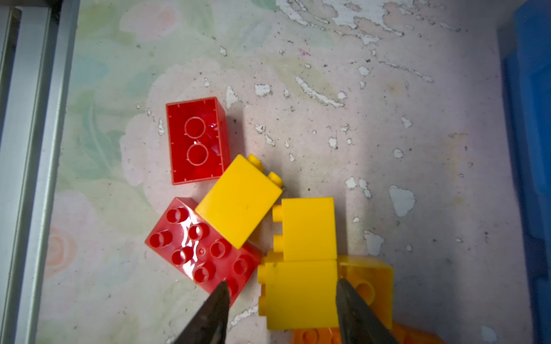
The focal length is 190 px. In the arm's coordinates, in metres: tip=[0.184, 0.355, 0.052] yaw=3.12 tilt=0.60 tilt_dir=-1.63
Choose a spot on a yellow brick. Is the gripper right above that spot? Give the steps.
Yellow brick: pixel (298, 294)
Spot straight below the gripper: (277, 278)
Gap right in the picture ≈ 0.011 m
Gap up in the picture ≈ -0.007 m
Picture right, in the arm's axes = (cos(yaw), sin(yaw)) = (cos(3.12), sin(3.12)) = (-1.000, 0.022)
Picture up, in the arm's axes = (-sin(yaw), cos(yaw)) = (-0.022, -1.000)
Move = gap right × picture right + gap up × picture up = 0.011 × (-1.000, 0.022) + (-0.007) × (-0.022, -1.000) = (-0.011, 0.007) m
Target = tip + move = (0.184, 0.355) + (-0.011, 0.007) = (0.173, 0.362) m
Distance to move = √((-0.011)² + 0.007²) = 0.013 m
Lined up (within 0.02 m)? 0.013 < 0.02, so yes
